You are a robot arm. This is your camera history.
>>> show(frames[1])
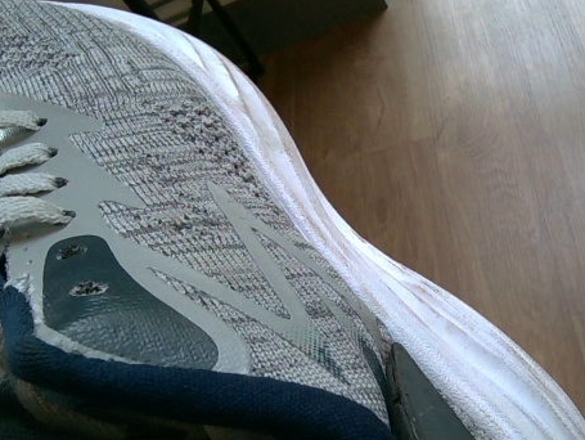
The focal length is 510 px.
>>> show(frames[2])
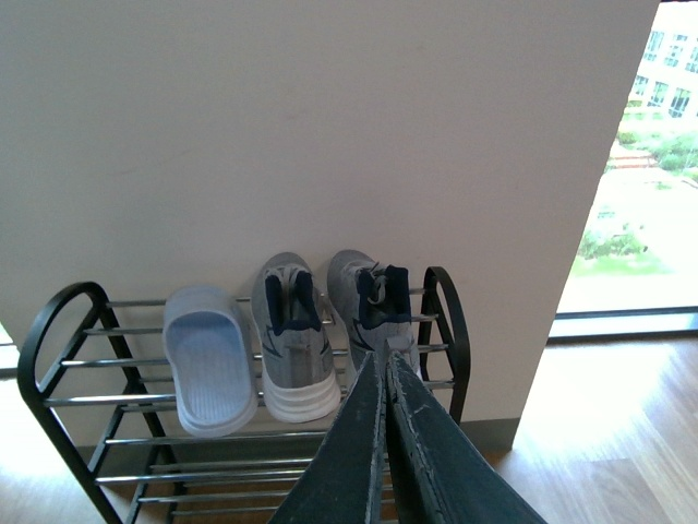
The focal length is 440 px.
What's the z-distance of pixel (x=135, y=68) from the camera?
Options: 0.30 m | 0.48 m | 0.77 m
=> 0.48 m
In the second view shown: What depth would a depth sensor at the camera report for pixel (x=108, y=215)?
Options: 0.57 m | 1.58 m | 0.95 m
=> 0.57 m
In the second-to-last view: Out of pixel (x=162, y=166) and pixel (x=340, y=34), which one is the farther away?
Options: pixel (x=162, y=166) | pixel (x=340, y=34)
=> pixel (x=340, y=34)
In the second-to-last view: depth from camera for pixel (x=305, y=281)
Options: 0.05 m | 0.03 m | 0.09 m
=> 0.09 m
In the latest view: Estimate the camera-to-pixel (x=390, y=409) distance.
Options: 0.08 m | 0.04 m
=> 0.08 m
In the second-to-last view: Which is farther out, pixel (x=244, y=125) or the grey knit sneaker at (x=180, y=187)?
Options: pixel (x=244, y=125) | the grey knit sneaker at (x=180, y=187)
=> pixel (x=244, y=125)
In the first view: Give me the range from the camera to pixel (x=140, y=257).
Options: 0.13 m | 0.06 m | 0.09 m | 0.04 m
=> 0.09 m
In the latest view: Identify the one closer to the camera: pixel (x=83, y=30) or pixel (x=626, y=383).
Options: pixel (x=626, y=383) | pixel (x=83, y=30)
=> pixel (x=83, y=30)
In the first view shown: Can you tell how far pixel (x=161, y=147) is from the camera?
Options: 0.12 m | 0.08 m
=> 0.12 m
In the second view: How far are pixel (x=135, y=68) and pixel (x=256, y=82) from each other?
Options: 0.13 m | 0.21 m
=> 0.13 m
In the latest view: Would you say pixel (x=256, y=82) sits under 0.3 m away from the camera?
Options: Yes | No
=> No
